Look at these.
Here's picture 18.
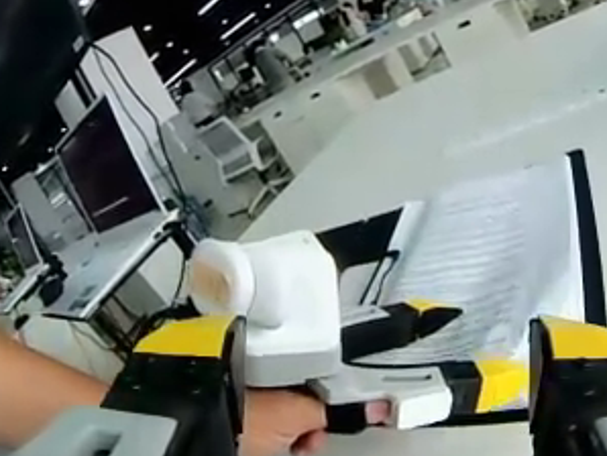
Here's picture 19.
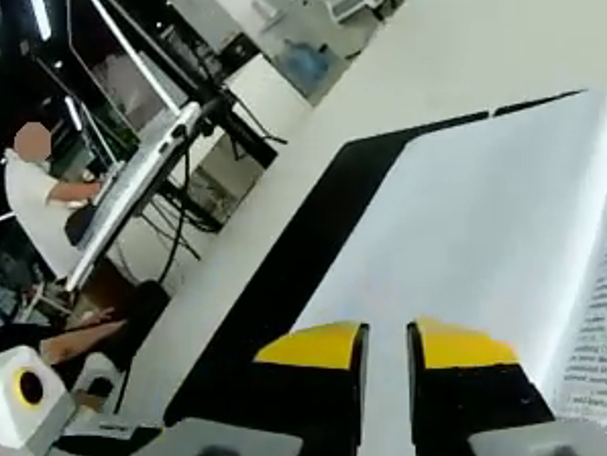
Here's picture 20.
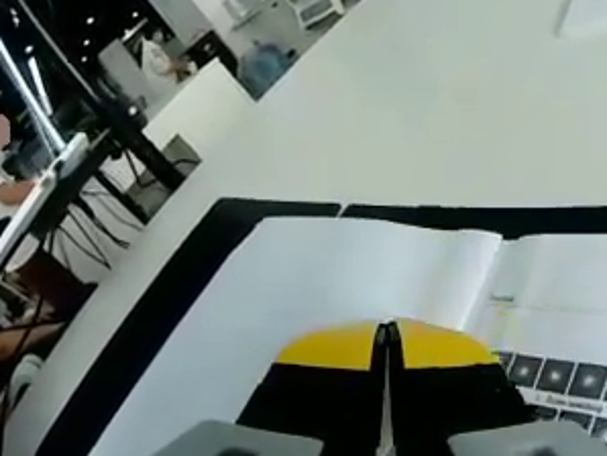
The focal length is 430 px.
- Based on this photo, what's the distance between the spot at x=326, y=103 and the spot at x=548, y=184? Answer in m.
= 0.263
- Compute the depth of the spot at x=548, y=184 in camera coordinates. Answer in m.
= 0.137
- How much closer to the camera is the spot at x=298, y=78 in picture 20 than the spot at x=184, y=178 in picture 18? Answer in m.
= 3.615
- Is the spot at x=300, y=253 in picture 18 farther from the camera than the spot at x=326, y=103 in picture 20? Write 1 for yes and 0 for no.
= 0
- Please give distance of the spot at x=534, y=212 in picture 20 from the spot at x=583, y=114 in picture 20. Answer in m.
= 0.052
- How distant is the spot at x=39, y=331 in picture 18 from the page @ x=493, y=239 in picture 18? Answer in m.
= 1.891
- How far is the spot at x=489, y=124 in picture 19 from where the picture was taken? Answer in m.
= 0.254
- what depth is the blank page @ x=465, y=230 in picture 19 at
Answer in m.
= 0.210
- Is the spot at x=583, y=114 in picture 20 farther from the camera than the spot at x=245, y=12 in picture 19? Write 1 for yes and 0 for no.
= 0
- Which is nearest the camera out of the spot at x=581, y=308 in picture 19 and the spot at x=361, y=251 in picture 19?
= spot at x=581, y=308 in picture 19
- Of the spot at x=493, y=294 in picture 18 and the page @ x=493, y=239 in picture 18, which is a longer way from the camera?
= page @ x=493, y=239 in picture 18
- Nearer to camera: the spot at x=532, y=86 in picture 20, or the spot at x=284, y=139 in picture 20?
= spot at x=532, y=86 in picture 20
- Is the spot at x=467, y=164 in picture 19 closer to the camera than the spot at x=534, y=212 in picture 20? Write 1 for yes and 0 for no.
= 0
